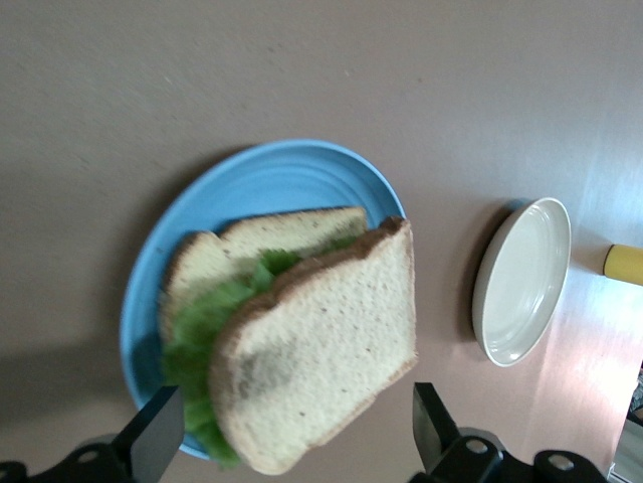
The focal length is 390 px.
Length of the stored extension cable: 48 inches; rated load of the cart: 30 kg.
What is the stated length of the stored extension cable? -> 48 inches
Tell me the distance from the camera to the spot at (530, 432). (Unit: mm) Answer in JSON. -> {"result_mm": 637}
The top slice located at (319, 347): less than 100 millimetres from camera? Answer in JSON. -> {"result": false}
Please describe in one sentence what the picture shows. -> Two slices of bread with green lettuce between them rest on a blue plate, beside a white oval dish and a partly visible yellow object, with two black gripper fingers at the lower edge.
For my depth test, please say which of the spot at (257, 399) and the spot at (340, 16) is the farther object. Answer in JSON. -> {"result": "spot at (340, 16)"}
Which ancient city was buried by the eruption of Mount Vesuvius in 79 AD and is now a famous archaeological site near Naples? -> Pompeii
The spot at (84, 377) to the spot at (421, 440), how far? (Unit: mm) Answer in JSON. -> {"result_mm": 166}
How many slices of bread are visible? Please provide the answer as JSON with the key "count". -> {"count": 2}
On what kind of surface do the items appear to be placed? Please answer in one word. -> Table
